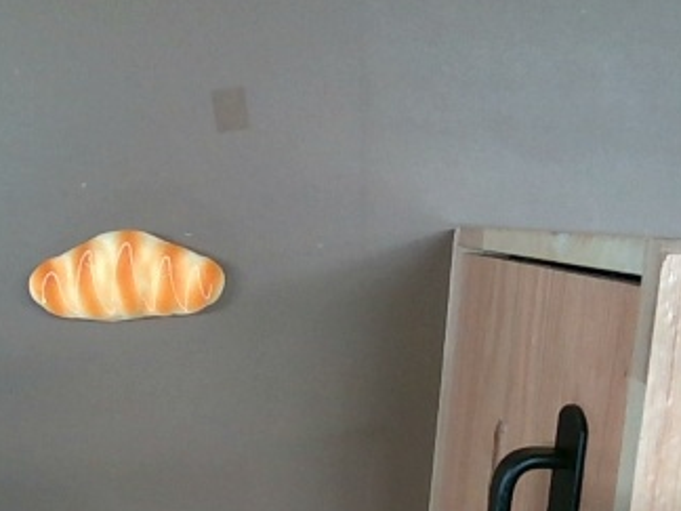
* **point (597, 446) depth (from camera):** 33.3cm
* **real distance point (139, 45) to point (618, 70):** 34.7cm
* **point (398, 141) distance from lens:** 61.3cm
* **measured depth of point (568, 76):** 62.3cm
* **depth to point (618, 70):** 62.6cm
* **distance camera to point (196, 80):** 59.9cm
